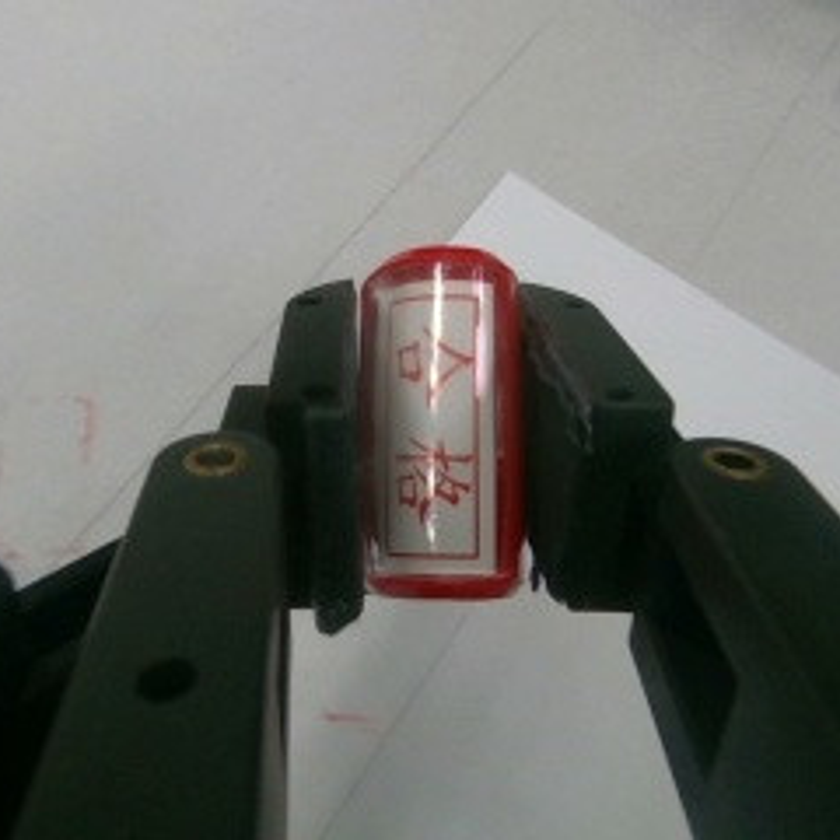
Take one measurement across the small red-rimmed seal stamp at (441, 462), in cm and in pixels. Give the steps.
Actual span: about 4.7 cm
Edges: (441, 246), (441, 596)
Span in pixels = 596 - 246 = 350 px
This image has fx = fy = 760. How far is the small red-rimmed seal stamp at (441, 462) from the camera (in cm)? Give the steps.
Distance from the camera = focal length * actual span / span in pixels = 760 * 4.7 / 350 = 10.2 cm
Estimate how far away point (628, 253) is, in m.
0.245
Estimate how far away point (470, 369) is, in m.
0.101
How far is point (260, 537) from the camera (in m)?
0.069
